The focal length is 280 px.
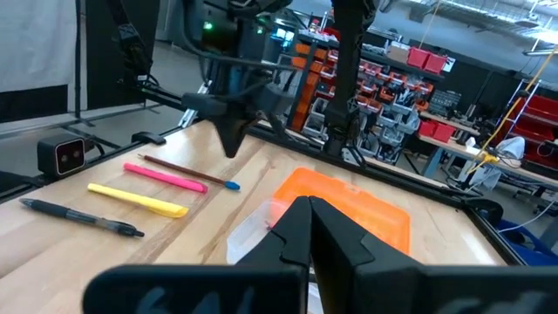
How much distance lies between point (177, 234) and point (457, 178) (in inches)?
147.25

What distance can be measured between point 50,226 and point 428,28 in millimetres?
4987

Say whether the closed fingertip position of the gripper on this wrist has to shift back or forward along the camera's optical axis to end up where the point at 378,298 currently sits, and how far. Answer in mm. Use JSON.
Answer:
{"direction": "back", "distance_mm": 62}

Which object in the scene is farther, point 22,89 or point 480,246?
point 22,89

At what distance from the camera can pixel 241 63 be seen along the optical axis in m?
0.381

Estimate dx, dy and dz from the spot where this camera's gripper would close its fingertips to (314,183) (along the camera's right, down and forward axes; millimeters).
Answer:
(56, 31, 442)

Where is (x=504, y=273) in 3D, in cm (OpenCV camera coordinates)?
(2.8, 1.4, 3.4)

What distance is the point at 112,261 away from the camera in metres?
0.293

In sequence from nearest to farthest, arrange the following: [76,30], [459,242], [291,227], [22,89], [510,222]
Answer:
[291,227] → [459,242] → [22,89] → [76,30] → [510,222]

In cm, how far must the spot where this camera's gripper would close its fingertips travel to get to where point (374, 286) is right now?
6.1

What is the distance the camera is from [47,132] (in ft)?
6.888

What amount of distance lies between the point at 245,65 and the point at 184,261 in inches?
10.28

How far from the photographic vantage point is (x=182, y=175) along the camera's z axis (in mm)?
482

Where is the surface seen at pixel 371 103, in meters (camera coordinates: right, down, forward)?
(0.715, -0.428, 2.201)

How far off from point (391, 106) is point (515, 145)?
1743mm

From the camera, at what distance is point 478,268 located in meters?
0.035

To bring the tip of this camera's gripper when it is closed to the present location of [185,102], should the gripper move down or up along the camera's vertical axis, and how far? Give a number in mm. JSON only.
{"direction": "up", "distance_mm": 90}

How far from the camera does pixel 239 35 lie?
1.237ft

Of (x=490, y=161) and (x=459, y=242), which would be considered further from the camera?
(x=490, y=161)

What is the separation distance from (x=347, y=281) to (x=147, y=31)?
3153 millimetres

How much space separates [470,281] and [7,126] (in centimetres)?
269.4

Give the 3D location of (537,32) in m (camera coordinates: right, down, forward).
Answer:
(3.480, -1.697, 3.785)

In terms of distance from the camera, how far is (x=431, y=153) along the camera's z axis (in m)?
2.515

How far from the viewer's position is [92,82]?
2.425 meters

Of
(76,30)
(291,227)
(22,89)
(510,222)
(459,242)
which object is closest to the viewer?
(291,227)

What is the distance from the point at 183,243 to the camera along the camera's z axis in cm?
34.4

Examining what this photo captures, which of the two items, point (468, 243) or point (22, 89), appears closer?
point (468, 243)
